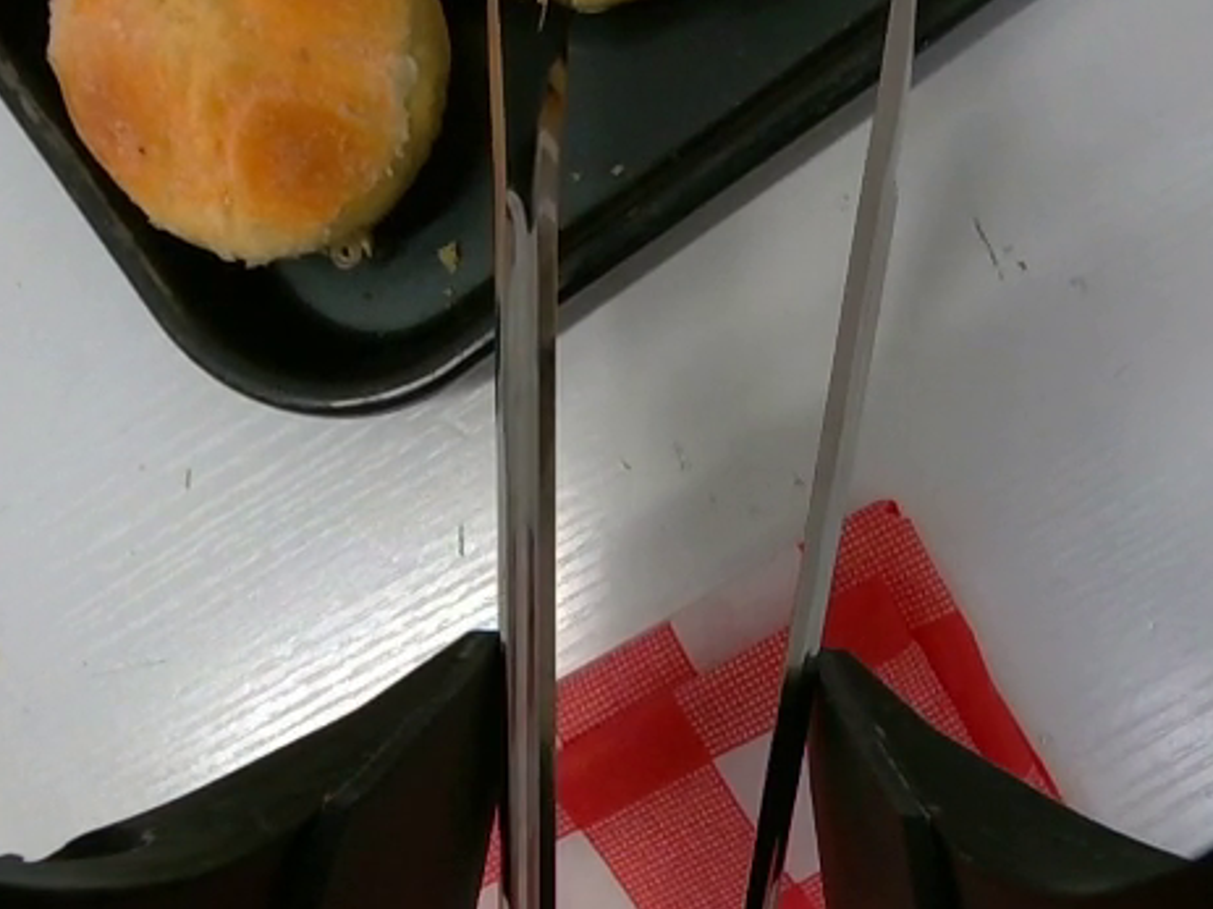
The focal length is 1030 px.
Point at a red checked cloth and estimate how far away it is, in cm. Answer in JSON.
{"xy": [669, 719], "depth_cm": 18.9}
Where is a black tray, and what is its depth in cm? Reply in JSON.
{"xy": [698, 79], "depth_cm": 19.1}
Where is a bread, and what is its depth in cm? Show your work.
Position in the image: (250, 58)
Edges: (61, 86), (446, 86)
Size in pixels = 446 - 61 = 385 px
Actual size ≈ 6.3 cm
Depth = focal length * actual size / size in pixels = 1030 * 6.3 / 385 = 16.9 cm
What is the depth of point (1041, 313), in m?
0.193
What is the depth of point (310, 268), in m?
0.198
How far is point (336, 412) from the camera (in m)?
0.180
